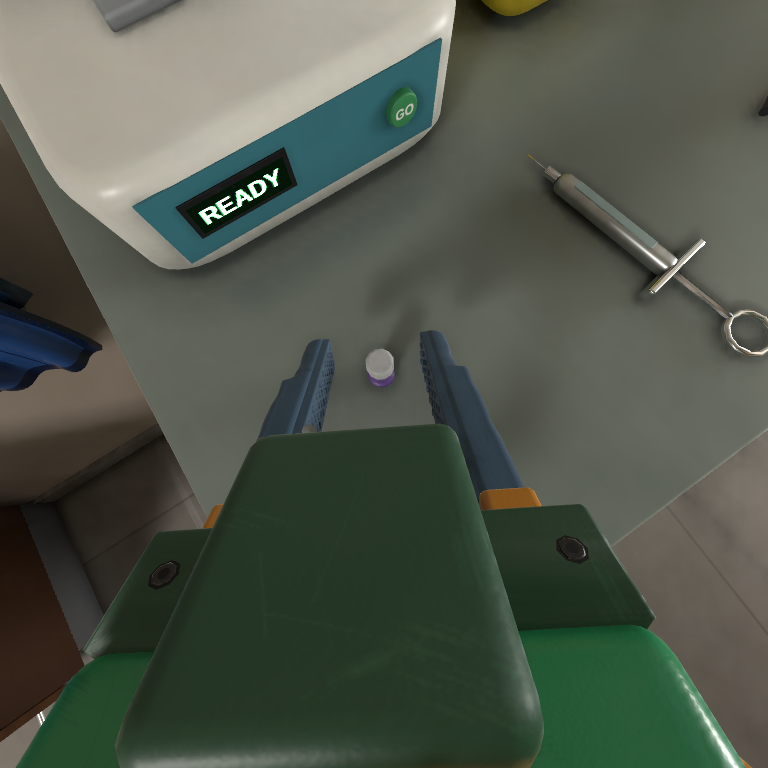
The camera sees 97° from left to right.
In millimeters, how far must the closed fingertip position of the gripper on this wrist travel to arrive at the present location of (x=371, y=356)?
8

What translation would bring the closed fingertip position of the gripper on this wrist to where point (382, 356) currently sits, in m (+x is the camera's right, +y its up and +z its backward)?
(0.003, -0.002, -0.007)

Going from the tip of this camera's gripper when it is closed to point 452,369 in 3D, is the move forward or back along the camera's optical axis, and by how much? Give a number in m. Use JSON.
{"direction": "back", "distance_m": 0.041}

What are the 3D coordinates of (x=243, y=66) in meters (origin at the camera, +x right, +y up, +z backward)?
(-0.065, 0.146, -0.156)

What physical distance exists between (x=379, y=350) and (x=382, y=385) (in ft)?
0.095

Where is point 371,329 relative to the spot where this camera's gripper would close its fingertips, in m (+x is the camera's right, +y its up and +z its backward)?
(-0.004, 0.017, -0.041)

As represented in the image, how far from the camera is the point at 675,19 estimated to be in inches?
9.91

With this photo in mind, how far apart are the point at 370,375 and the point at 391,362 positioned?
0.015m

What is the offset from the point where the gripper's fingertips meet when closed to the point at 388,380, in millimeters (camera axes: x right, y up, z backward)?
(6, -15, -28)

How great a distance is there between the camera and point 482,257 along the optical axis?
217 mm

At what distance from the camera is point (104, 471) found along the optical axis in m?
1.064

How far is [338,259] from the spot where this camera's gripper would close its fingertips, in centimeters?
8.6

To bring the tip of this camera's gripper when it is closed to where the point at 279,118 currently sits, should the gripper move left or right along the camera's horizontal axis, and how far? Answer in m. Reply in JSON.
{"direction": "left", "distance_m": 0.045}

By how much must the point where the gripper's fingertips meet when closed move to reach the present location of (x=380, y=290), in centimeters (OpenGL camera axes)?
(0.2, 4.2, -4.6)

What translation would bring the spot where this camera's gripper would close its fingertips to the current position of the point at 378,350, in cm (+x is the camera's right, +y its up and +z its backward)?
(0.1, 0.1, -0.8)

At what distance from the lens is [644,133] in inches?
9.17

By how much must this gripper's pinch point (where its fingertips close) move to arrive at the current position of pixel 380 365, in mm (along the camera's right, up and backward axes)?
(2, -7, -6)

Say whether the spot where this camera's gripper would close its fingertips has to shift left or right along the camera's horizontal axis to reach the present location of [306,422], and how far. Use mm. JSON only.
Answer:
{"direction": "left", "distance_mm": 21}

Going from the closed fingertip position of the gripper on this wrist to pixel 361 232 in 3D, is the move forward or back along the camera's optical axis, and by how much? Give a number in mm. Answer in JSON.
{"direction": "forward", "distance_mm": 55}
